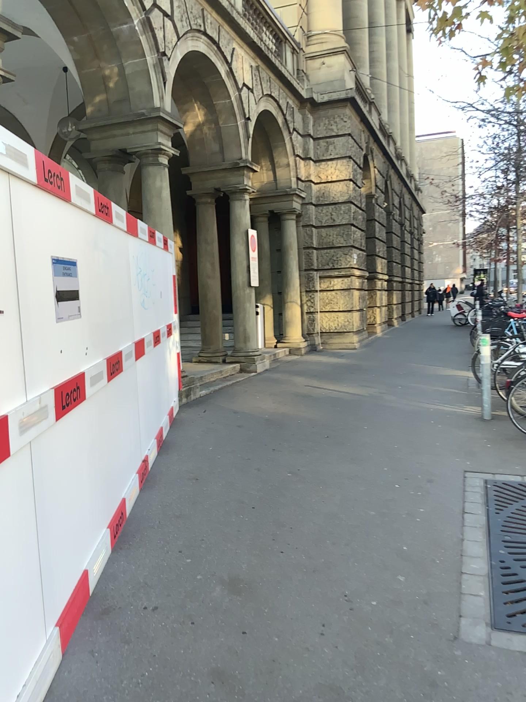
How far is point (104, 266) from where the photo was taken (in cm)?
358

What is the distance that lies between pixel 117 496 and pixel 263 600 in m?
1.36

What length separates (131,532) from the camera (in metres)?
3.69

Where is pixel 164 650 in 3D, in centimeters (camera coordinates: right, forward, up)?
(-42, 250, -131)

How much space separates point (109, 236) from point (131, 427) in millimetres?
1467

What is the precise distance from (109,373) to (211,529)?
46.5 inches

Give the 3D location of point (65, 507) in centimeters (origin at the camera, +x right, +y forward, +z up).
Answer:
(-89, 265, -74)

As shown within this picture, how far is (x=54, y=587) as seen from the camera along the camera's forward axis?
247 cm

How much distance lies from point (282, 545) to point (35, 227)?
2.25 m

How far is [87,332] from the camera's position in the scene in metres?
3.11

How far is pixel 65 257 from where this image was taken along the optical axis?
2764mm

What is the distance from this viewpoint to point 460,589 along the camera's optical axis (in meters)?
2.94

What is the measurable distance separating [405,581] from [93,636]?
1.55 metres

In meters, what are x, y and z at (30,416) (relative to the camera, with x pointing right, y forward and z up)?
(-0.89, 2.23, -0.28)

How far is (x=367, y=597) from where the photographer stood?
9.43ft

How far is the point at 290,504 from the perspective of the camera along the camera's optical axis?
4098 mm

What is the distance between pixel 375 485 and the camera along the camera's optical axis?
173 inches

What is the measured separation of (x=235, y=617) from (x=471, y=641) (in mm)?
1045
